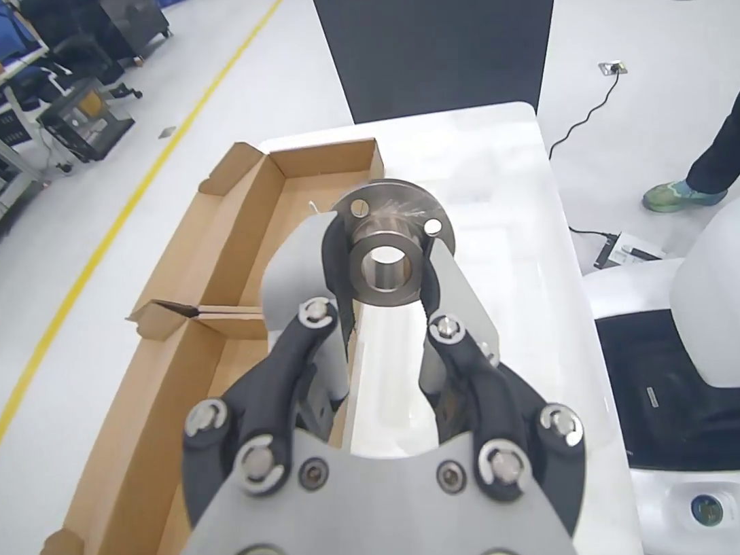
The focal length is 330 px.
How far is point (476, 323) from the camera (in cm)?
9.5
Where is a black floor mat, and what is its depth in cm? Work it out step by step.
Pixel: (427, 8)
Opposite edges: (323, 31), (551, 15)
Size in pixels = √((551 − 323)² + (31 − 15)²) = 229 px
True size ≈ 72.8 cm
Distance = focal length × true size ÷ size in pixels = 330 × 72.8 ÷ 229 = 104.9 cm
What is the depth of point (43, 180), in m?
2.401
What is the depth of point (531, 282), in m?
0.416
